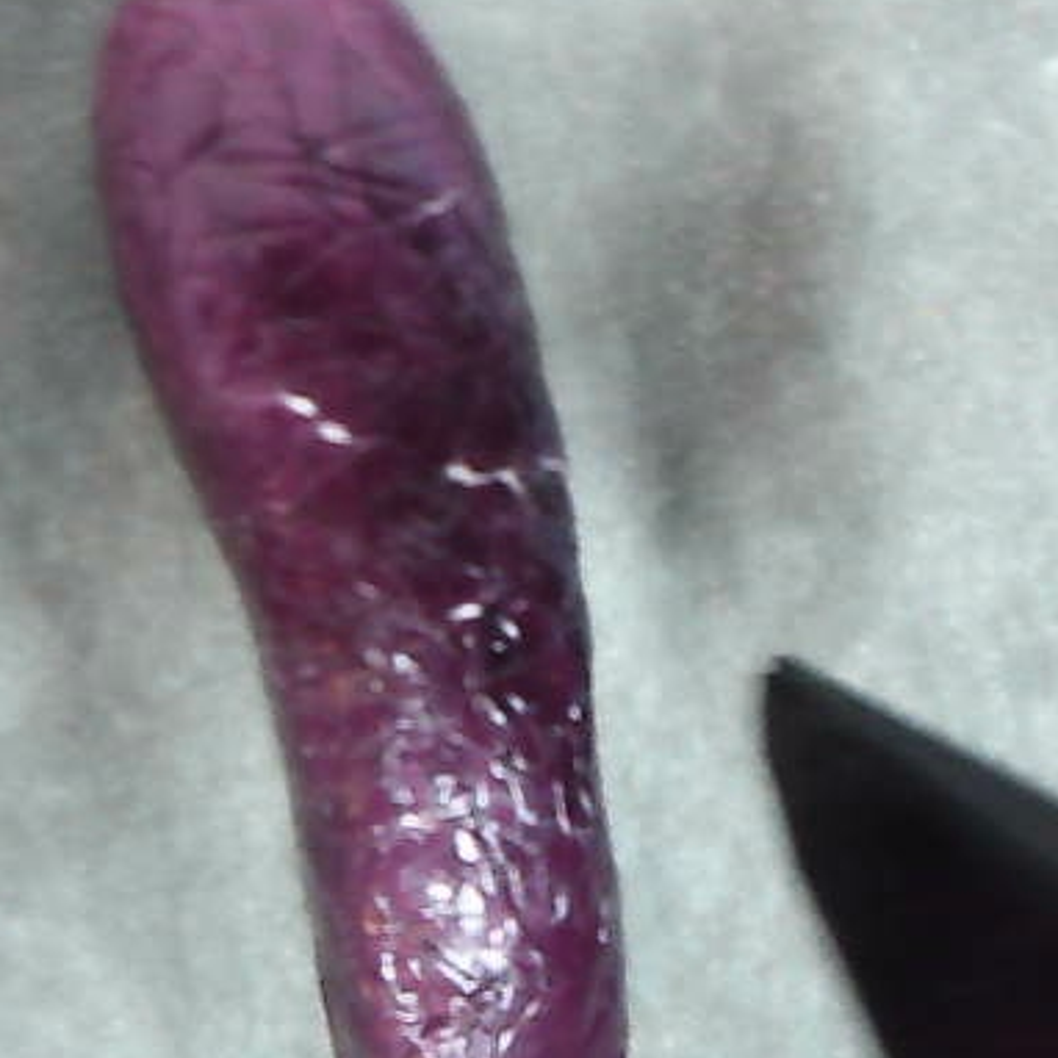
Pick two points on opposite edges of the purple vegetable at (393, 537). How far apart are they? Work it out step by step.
Actual span ≈ 3.4 cm
Edges: (238, 580), (567, 491)
Span in pixels = √((567 − 238)² + (580 − 491)²) = 341 px
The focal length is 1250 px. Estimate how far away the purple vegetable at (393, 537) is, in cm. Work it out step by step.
Depth = focal length × actual span ÷ span in pixels = 1250 × 3.4 ÷ 341 = 12.5 cm
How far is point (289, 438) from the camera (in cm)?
11.5
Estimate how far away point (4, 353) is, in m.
0.14
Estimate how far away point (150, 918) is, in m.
0.15
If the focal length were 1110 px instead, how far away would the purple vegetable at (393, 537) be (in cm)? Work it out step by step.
Depth = focal length × actual span ÷ span in pixels = 1110 × 3.4 ÷ 341 = 11.1 cm
